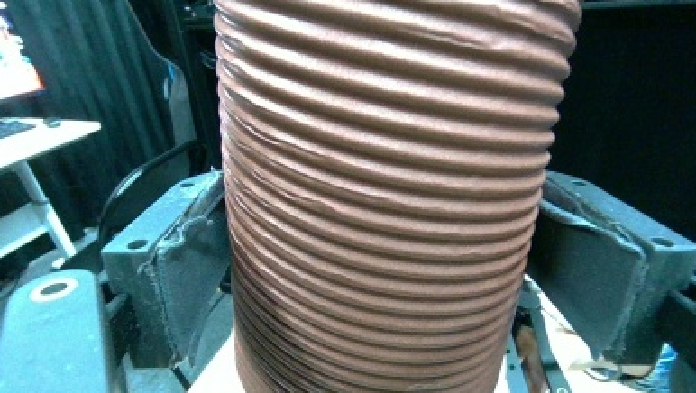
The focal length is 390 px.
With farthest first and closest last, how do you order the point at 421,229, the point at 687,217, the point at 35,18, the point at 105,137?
the point at 105,137 > the point at 35,18 > the point at 687,217 > the point at 421,229

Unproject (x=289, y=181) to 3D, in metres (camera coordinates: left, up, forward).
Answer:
(0.010, 0.003, 0.066)

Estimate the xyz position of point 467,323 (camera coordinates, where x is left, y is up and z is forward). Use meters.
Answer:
(-0.022, -0.024, 0.072)

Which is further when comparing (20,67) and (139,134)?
(139,134)

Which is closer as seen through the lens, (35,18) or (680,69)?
(680,69)

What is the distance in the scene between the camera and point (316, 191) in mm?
65

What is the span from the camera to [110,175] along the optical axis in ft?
6.463

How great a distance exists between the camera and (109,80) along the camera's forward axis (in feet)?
5.908

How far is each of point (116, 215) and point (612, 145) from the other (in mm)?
1279

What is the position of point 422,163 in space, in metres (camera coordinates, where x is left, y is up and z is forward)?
(-0.012, 0.005, 0.061)

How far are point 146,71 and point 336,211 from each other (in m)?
2.067

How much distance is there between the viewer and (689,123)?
0.905 m

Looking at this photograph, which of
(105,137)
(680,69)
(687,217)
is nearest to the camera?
(680,69)

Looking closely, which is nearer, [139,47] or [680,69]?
[680,69]

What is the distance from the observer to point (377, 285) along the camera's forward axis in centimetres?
6.6

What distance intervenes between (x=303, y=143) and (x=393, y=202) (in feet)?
0.057

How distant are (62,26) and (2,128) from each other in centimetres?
49.0

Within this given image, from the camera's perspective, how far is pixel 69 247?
6.168 ft

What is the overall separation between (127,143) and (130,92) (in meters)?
0.251

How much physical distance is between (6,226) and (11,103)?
516 millimetres

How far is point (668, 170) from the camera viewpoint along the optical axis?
3.165 ft

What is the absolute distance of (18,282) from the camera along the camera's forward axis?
71.41 inches

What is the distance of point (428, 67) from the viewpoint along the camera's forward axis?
0.057 m
